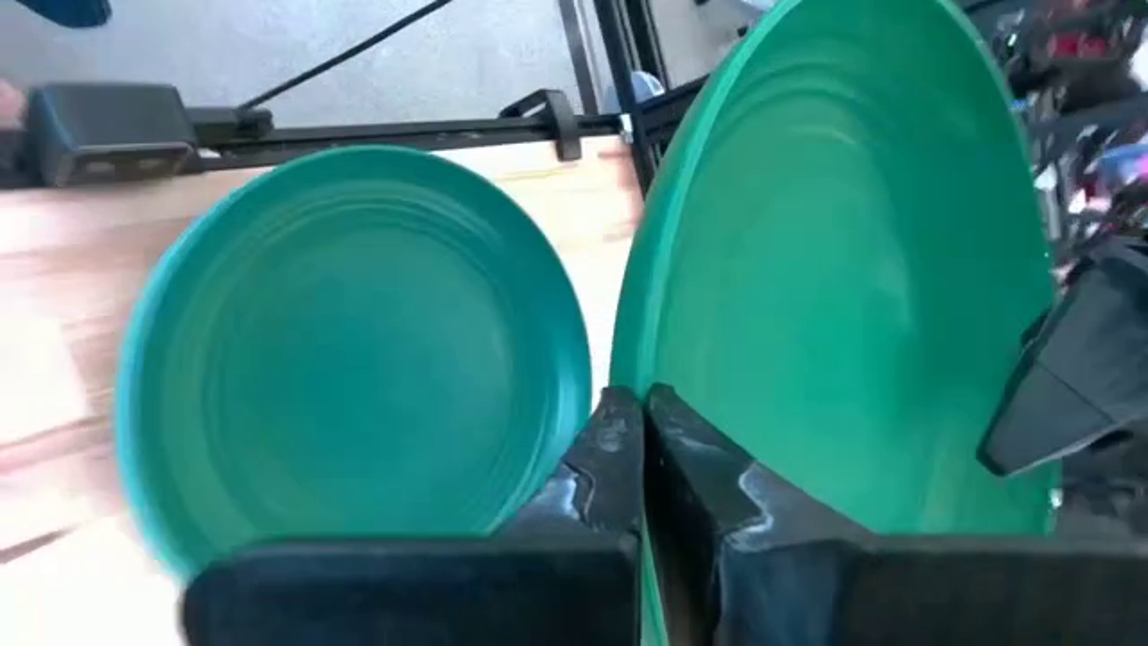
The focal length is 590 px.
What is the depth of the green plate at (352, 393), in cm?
30.4
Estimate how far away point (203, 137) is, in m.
0.285
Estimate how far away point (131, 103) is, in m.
0.226
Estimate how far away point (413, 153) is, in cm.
30.3
